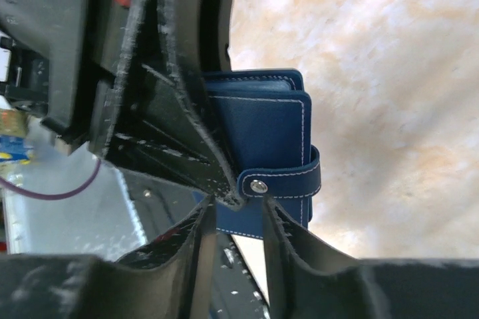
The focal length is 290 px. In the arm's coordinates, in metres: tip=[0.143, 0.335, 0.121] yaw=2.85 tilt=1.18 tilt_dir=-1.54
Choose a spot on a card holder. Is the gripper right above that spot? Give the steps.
Card holder: pixel (261, 101)
Where the gripper would land: (250, 202)
Error right in the picture ≈ 0.029 m
Error up in the picture ≈ 0.040 m
Picture right, in the arm's axes = (cos(yaw), sin(yaw)) = (cos(2.85), sin(2.85)) = (-0.958, 0.287)
Picture up, in the arm's axes = (-sin(yaw), cos(yaw)) = (-0.287, -0.958)
Move = error right × picture right + error up × picture up = 0.029 × (-0.958, 0.287) + 0.040 × (-0.287, -0.958) = (-0.039, -0.030) m
Goal = tip + move = (0.143, 0.335) + (-0.039, -0.030) = (0.104, 0.305) m
Length of the move = √((-0.039)² + (-0.030)²) = 0.049 m
Lined up (within 0.02 m)? 0.049 ≥ 0.02, so no
